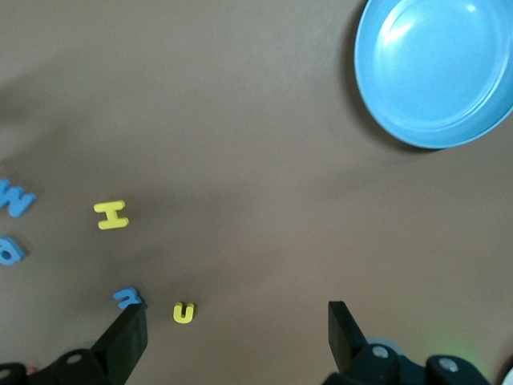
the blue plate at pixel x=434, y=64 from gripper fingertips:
33.1 centimeters
